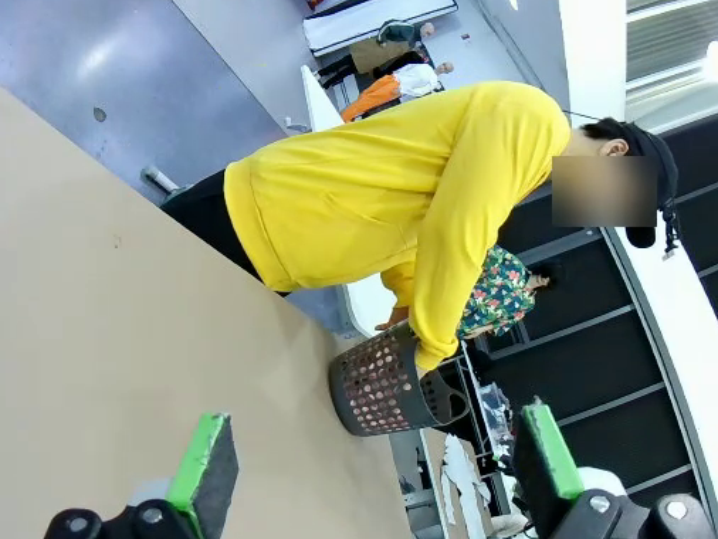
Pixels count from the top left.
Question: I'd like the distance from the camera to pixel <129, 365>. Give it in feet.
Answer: 1.8

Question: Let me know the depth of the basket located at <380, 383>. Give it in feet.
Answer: 3.3

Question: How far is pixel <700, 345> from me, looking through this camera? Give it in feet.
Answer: 12.4

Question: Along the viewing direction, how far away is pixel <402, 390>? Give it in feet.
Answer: 3.3

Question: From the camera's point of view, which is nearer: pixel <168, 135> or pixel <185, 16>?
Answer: pixel <168, 135>

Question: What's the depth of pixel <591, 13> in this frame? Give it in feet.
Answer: 10.7

